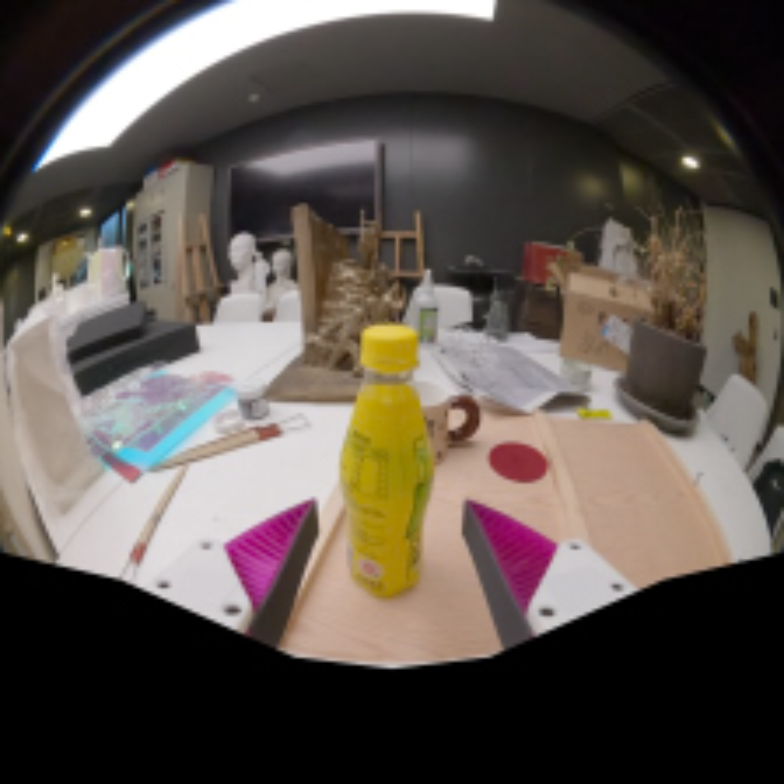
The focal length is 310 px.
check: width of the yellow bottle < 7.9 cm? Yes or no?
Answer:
Yes
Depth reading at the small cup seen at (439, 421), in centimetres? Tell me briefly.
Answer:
Roughly 38.4 cm.
